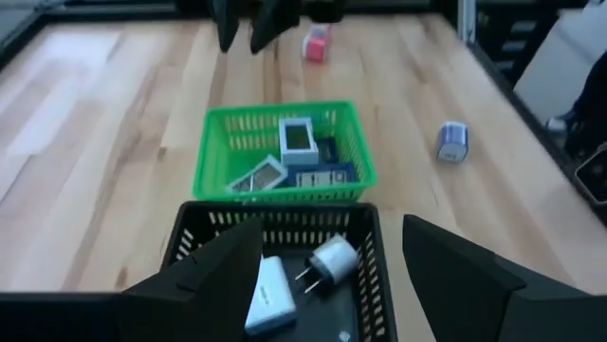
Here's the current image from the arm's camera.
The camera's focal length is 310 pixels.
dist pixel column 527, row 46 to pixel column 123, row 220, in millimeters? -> 776 mm
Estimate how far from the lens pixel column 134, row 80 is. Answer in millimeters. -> 437 mm
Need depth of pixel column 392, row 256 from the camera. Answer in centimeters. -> 27.1 cm
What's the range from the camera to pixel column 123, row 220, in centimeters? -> 29.3 cm
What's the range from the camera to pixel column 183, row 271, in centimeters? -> 6.6 cm
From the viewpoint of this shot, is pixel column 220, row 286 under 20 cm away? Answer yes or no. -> Yes
